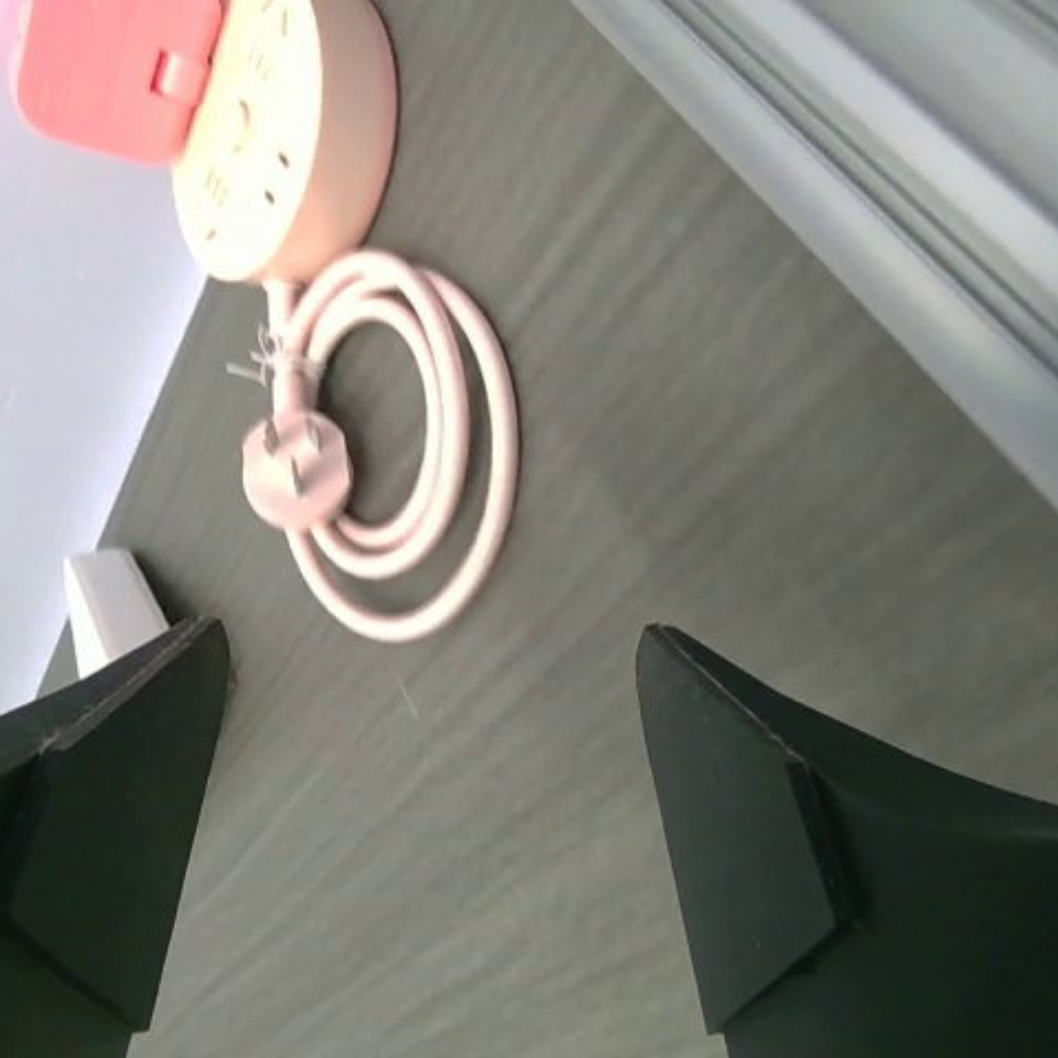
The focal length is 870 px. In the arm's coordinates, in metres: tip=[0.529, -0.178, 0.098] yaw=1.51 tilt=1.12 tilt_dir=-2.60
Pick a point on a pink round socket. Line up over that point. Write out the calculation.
Pink round socket: at (279, 122)
Where the gripper would land: (687, 599)
Offset right in the picture: about -0.122 m
Offset up in the picture: about 0.138 m
Picture right, in the arm's axes = (cos(yaw), sin(yaw)) = (cos(1.51), sin(1.51)) = (0.061, 0.998)
Picture up, in the arm's axes = (-sin(yaw), cos(yaw)) = (-0.998, 0.061)
Move = offset right * picture right + offset up * picture up = -0.122 * (0.061, 0.998) + 0.138 * (-0.998, 0.061) = (-0.145, -0.113) m
Goal = tip + move = (0.529, -0.178) + (-0.145, -0.113) = (0.384, -0.291) m
Distance to move = sqrt((-0.145)^2 + (-0.113)^2) = 0.184 m
Lined up already (within 0.02 m)? 0.184 >= 0.02, so no
